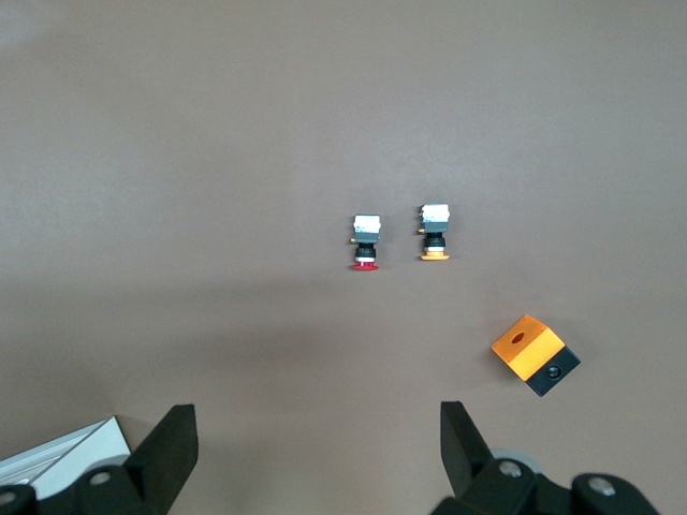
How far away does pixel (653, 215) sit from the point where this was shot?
about 57.9 cm
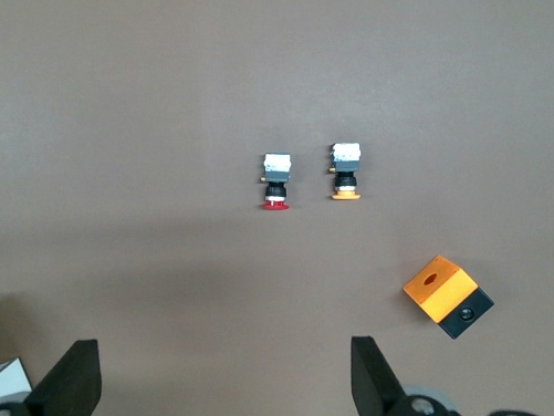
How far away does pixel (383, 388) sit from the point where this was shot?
about 12.0 cm
